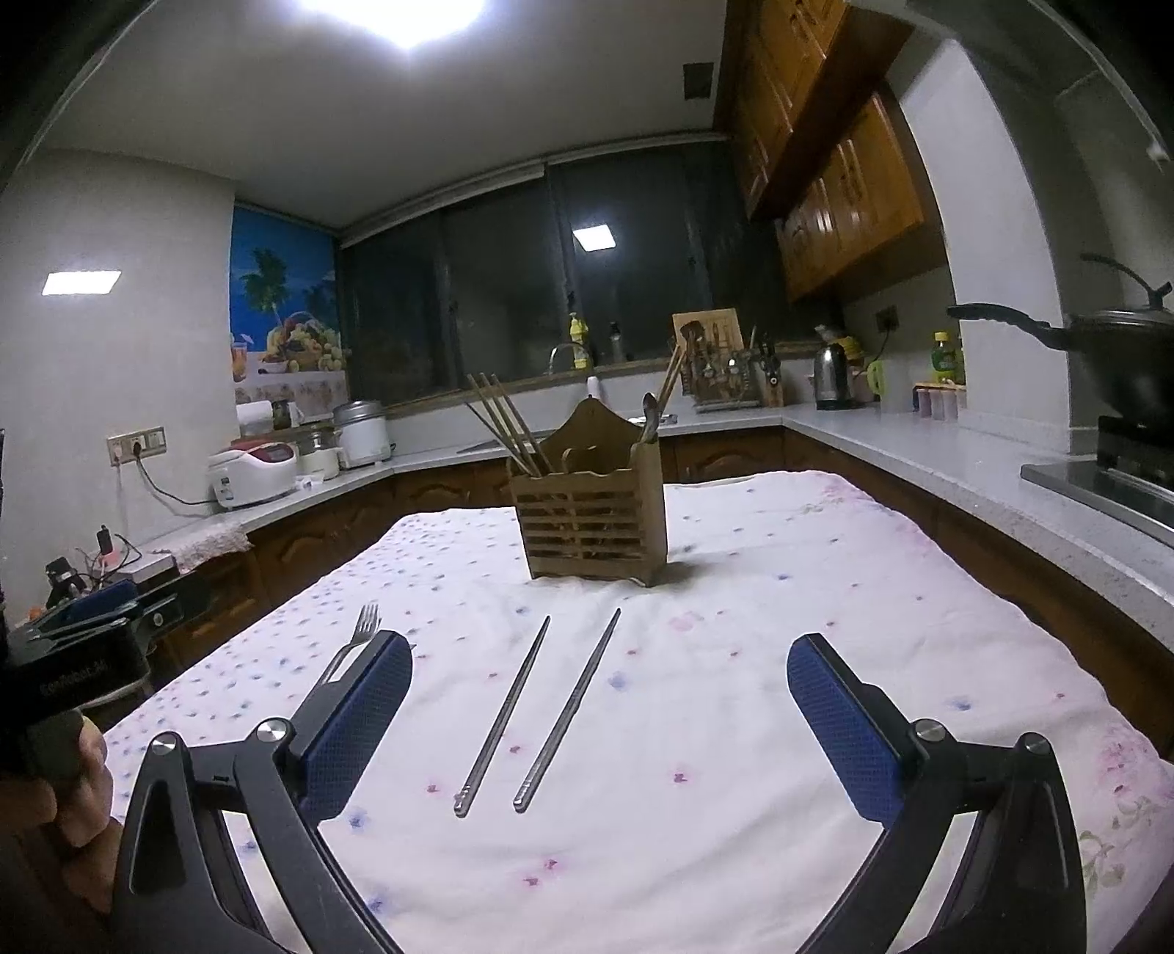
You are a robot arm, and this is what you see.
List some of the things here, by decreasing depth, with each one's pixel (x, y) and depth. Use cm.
yellow bottle: [578, 329], 193.2 cm
white rice cooker: [360, 428], 181.0 cm
silver electric kettle: [832, 384], 133.1 cm
white rice cooker: [240, 476], 116.2 cm
green bottle: [943, 356], 96.7 cm
brown utensil holder: [603, 517], 44.5 cm
metal spoon: [649, 431], 44.5 cm
silver fork: [369, 618], 42.7 cm
metal chopstick: [524, 795], 19.9 cm
metal chopstick: [463, 801], 19.5 cm

